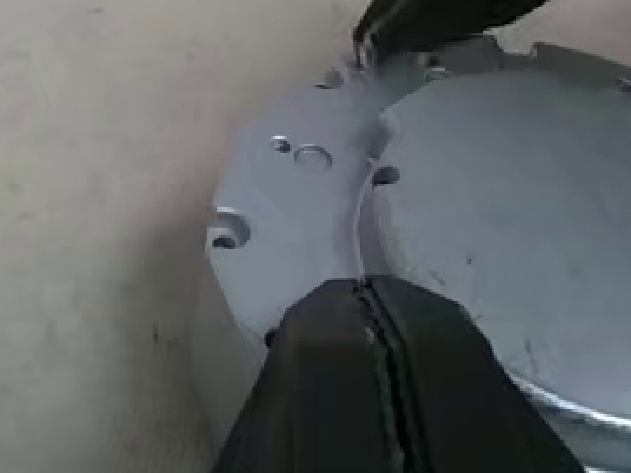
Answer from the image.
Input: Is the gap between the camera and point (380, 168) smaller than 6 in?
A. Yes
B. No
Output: A
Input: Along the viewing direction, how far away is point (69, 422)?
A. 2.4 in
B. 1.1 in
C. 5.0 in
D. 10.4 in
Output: C
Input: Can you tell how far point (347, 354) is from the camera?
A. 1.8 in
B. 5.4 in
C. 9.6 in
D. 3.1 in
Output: D
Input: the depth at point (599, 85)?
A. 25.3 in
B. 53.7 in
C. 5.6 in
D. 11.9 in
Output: C
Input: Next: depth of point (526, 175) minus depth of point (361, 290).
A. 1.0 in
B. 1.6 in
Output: A
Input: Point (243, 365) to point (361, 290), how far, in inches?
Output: 0.7 in
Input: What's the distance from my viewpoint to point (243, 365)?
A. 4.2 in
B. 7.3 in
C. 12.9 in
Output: A
